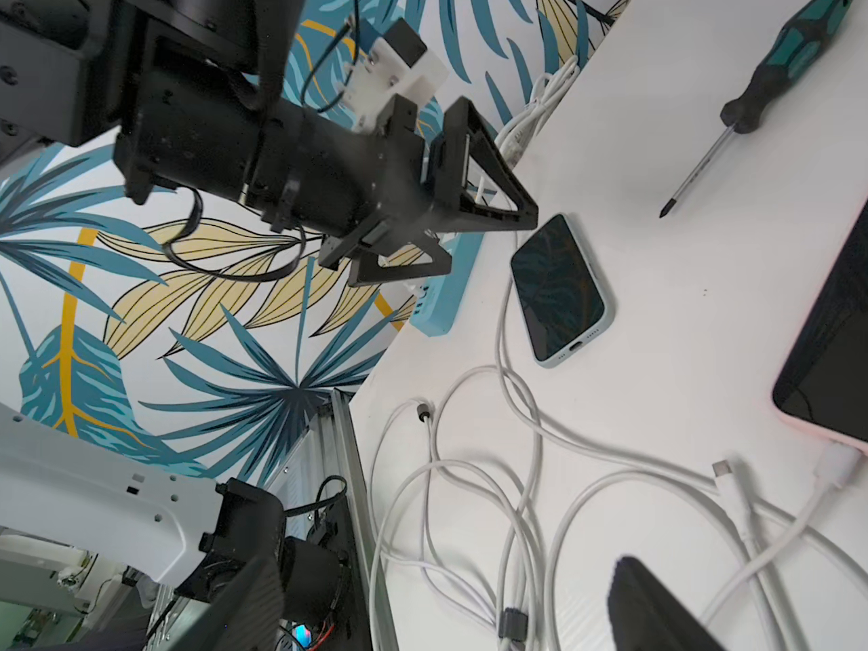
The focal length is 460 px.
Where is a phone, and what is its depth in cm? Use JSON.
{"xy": [567, 310], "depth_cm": 37.8}
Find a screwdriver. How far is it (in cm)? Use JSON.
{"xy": [802, 39], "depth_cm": 30.3}
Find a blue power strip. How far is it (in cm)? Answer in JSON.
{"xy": [441, 293], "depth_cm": 53.4}
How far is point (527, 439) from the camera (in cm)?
36.0
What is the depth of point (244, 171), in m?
0.212
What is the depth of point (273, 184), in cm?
21.5
